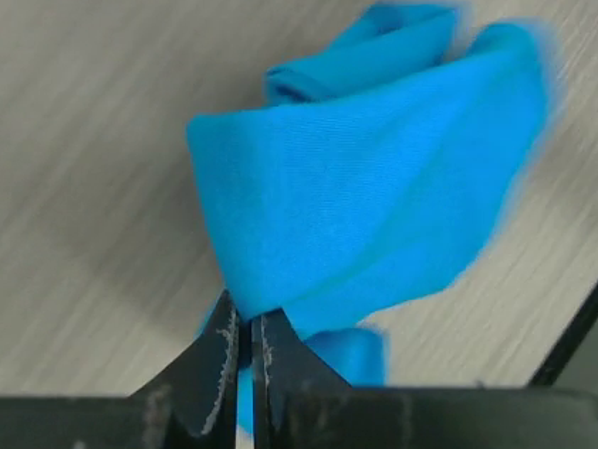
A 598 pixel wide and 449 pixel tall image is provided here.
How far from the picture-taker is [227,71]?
1.248ft

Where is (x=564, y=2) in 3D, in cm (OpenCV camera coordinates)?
(20.8, -17.4, 45.1)

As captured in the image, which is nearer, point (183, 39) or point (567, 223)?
point (183, 39)

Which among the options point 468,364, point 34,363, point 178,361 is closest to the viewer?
point 178,361

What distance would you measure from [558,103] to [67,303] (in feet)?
1.302

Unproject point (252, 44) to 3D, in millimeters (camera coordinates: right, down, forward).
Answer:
(-33, -124, 384)

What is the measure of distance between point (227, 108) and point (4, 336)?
0.209 meters

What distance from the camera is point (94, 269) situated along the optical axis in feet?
1.181

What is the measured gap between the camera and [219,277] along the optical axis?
1.255 feet

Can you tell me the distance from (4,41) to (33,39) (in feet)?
0.057

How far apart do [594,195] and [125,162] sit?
0.367m

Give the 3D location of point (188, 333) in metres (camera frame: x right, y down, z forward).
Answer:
(-0.076, 0.075, 0.378)

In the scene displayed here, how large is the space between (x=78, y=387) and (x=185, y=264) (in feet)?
0.352

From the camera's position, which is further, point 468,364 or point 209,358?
point 468,364

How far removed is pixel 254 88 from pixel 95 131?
0.364 ft

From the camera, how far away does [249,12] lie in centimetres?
38.3

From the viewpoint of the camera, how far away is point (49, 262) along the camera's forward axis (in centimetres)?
35.2

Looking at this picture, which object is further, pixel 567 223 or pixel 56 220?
pixel 567 223

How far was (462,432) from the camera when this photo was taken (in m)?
0.033

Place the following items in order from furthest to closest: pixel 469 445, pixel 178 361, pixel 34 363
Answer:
pixel 34 363, pixel 178 361, pixel 469 445

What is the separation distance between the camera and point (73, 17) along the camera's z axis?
352 millimetres

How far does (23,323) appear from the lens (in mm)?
348

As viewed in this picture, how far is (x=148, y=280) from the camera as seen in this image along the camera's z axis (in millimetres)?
370
